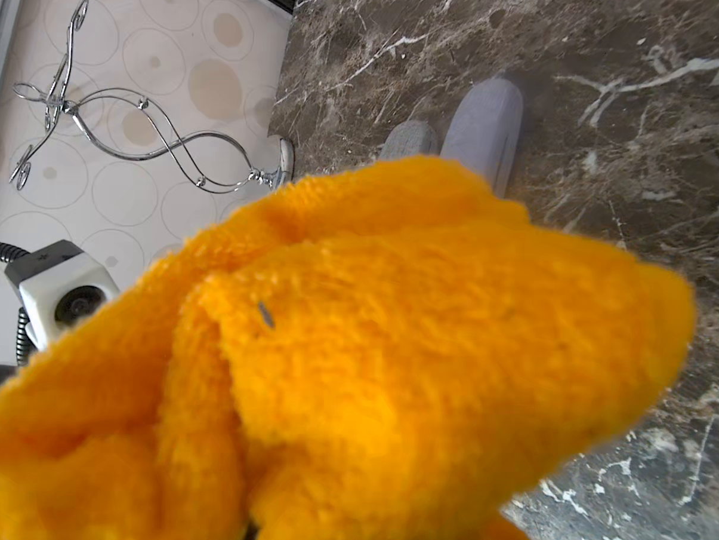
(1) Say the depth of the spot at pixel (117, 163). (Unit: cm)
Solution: Roughly 65.4 cm from the viewpoint.
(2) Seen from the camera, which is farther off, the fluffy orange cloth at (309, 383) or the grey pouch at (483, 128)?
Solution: The farther one is the grey pouch.
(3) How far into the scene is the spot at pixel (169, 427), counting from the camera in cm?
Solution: About 6.5 cm.
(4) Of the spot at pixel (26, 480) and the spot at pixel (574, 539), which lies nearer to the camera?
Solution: The spot at pixel (26, 480), I think.
